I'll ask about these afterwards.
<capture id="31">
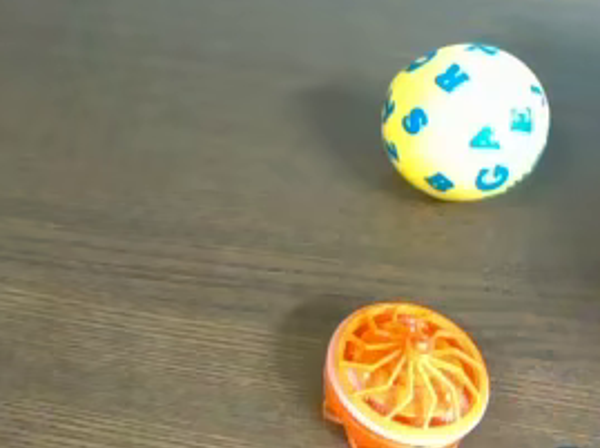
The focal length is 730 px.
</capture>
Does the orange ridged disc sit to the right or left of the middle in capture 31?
right
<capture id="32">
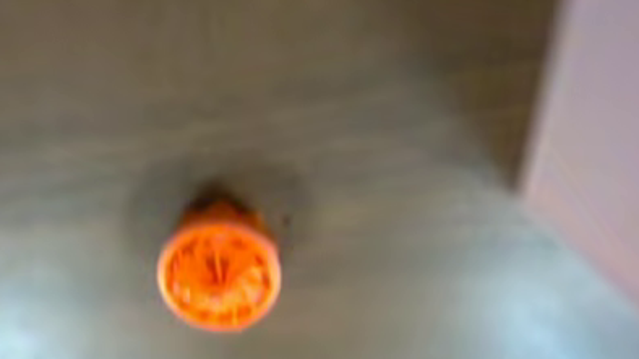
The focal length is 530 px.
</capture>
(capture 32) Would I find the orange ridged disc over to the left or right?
left
